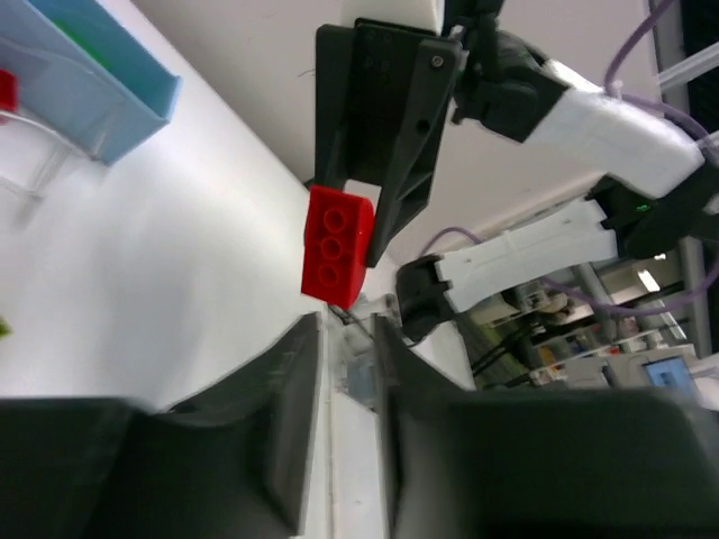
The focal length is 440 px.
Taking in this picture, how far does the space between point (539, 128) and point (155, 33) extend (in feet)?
1.55

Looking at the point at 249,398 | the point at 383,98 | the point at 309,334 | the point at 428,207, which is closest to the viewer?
the point at 249,398

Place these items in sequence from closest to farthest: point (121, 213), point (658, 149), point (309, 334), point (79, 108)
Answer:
point (309, 334)
point (79, 108)
point (121, 213)
point (658, 149)

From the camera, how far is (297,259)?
1.979 ft

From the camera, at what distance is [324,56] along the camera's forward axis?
24.8cm

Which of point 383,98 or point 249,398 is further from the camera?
point 383,98

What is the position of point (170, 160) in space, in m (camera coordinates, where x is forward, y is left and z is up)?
(0.457, 0.202, 0.115)

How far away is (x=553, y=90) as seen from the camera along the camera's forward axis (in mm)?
340

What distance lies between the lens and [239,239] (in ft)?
1.66

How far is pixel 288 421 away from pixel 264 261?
0.46m

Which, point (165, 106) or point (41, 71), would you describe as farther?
point (165, 106)

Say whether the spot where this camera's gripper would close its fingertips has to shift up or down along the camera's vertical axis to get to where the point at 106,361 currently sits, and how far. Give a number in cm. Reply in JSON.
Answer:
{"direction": "down", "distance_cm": 4.4}

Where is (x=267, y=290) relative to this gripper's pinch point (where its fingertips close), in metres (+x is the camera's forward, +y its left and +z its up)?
(0.360, 0.104, -0.005)

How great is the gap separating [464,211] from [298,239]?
1.243 feet

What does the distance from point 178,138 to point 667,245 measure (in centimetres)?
54.5

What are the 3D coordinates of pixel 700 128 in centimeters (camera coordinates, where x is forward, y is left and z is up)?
(43.2, -33.4, 14.0)

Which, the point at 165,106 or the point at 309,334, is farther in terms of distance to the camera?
the point at 165,106

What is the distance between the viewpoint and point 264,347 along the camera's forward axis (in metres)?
0.46

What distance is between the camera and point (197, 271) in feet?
1.38

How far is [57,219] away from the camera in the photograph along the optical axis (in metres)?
0.32

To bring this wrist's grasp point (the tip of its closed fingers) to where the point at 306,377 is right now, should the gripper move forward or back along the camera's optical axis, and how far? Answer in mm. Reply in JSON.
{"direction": "back", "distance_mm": 41}

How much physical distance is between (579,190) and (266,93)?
60.9 centimetres

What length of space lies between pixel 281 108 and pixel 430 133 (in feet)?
1.59

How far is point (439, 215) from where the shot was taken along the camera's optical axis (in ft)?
2.84

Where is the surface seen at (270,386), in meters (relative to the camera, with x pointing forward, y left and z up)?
(0.085, 0.018, -0.023)

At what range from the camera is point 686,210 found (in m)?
0.43

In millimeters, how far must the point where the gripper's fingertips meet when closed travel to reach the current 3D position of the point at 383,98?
170
